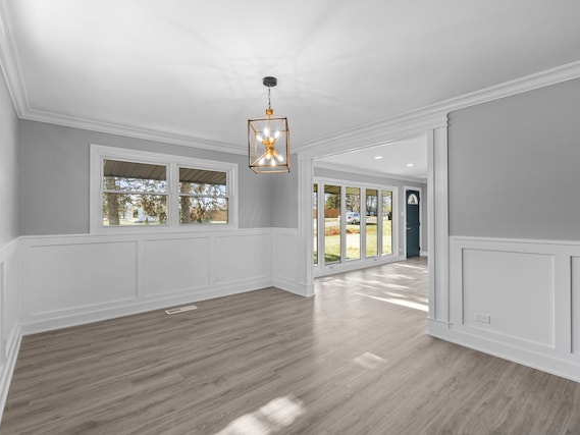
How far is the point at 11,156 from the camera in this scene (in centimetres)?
274

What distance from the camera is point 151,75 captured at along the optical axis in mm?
2578

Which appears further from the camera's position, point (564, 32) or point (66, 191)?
point (66, 191)

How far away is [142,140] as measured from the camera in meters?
4.20

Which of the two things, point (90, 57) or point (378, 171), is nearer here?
point (90, 57)

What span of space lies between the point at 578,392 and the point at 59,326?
5.10 metres

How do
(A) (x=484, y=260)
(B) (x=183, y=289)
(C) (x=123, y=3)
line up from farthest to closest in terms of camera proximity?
(B) (x=183, y=289) → (A) (x=484, y=260) → (C) (x=123, y=3)

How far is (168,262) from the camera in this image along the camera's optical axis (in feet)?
14.5

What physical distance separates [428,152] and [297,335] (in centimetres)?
257

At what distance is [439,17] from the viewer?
1.92 meters

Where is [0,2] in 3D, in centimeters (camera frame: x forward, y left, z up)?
(165, 165, 123)

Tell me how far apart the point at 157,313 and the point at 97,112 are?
2695 mm

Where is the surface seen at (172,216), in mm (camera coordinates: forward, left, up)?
(4513, 1797, 14)

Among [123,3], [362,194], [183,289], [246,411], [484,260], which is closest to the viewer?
[123,3]

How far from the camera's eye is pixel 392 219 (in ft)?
29.7

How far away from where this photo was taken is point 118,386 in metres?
2.35

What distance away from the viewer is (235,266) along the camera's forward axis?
519 cm

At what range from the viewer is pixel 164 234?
4.39 m

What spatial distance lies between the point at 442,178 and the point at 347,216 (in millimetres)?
4360

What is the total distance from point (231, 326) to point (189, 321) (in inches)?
23.8

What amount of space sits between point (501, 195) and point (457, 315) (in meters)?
1.32

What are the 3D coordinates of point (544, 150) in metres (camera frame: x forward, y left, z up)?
(2.74, -2.25, 0.59)
